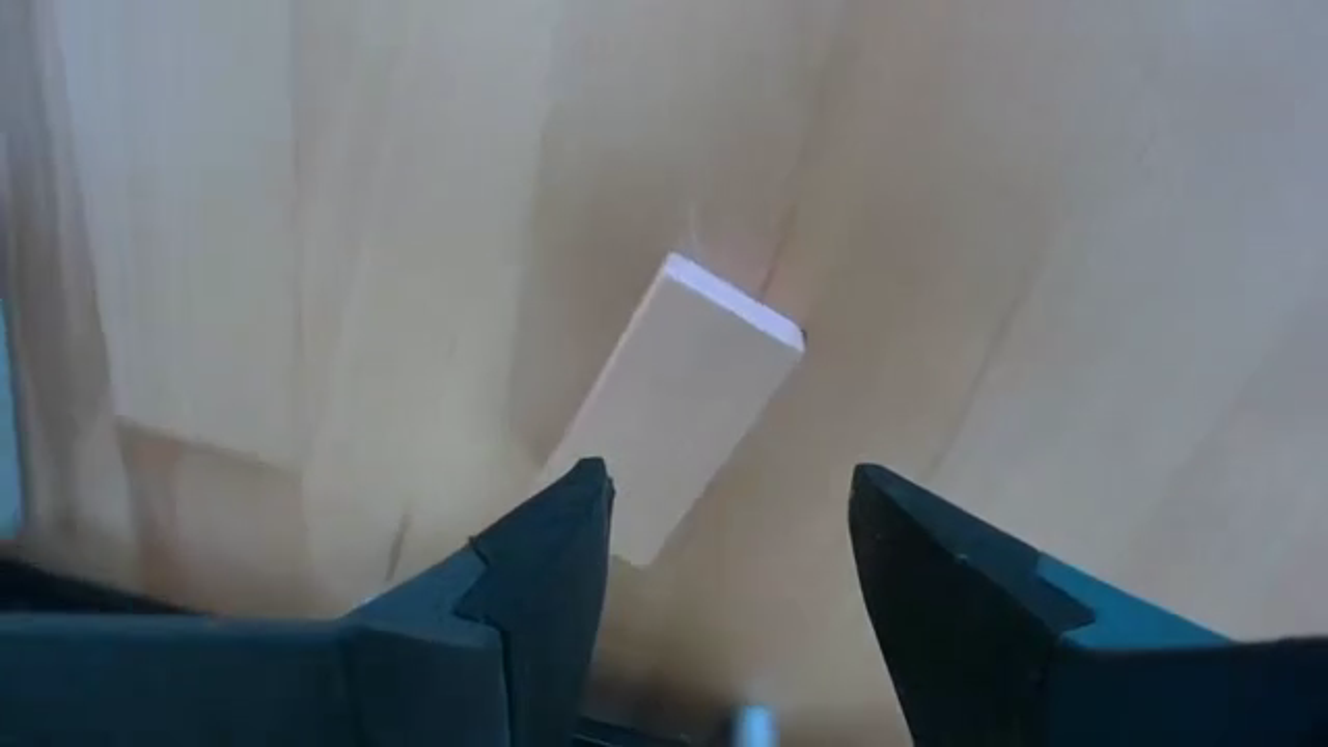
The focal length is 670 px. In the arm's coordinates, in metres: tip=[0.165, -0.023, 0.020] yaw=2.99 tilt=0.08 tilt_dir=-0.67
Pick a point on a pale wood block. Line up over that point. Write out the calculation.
Pale wood block: pixel (685, 407)
Where the gripper would land: (730, 432)
Offset right in the image ≈ -0.010 m
Offset up in the image ≈ 0.005 m
Image right, in the arm's axes = (cos(yaw), sin(yaw)) = (cos(2.99), sin(2.99)) = (-0.989, 0.151)
Image up, in the arm's axes = (-sin(yaw), cos(yaw)) = (-0.151, -0.989)
Move = offset right × image right + offset up × image up = -0.010 × (-0.989, 0.151) + 0.005 × (-0.151, -0.989) = (0.009, -0.006) m
New position = tip + move = (0.165, -0.023) + (0.009, -0.006) = (0.174, -0.029) m
Distance to move = √(0.009² + (-0.006)²) = 0.011 m
Lined up to begin with (within 0.02 m)? 0.011 < 0.02, so yes
